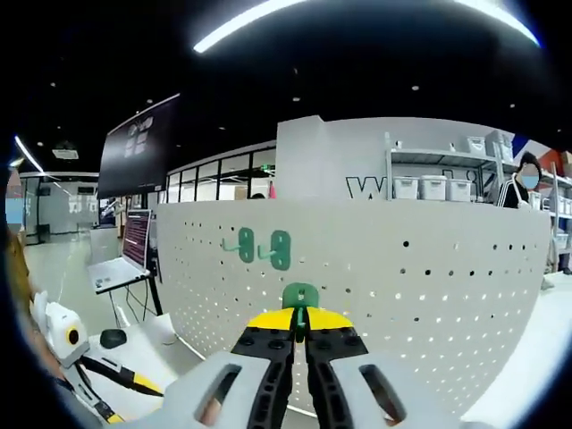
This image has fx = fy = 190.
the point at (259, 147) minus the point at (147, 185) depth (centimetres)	315.6
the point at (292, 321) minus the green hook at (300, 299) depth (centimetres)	-3.1
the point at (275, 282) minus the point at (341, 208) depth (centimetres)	3.7
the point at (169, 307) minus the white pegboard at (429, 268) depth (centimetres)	23.6
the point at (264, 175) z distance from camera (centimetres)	371.1
